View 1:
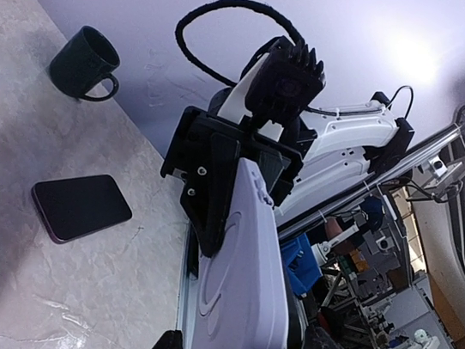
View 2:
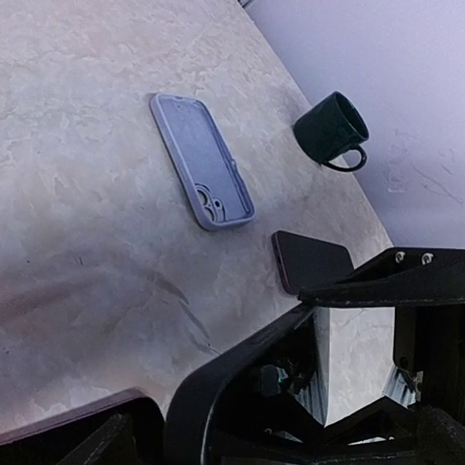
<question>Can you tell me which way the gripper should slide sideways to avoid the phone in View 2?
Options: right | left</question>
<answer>left</answer>
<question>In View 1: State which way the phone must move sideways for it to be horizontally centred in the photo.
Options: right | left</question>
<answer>right</answer>
